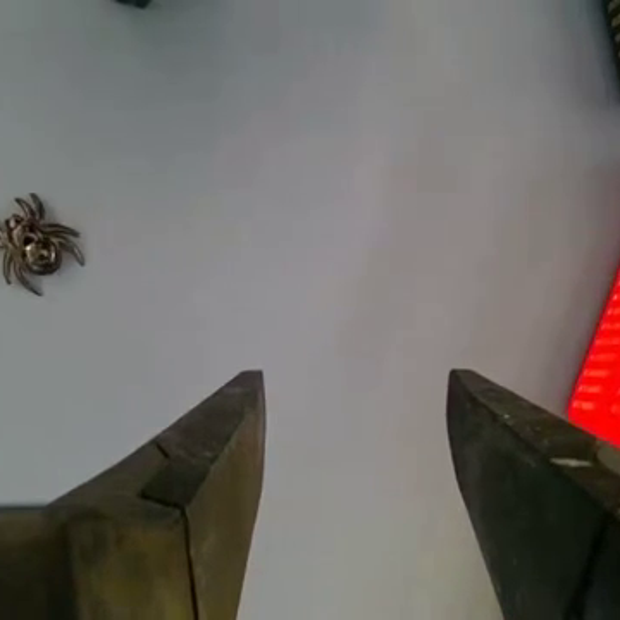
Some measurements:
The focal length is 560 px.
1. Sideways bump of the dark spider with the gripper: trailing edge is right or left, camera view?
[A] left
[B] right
[B] right
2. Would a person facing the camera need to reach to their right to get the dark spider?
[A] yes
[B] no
[A] yes
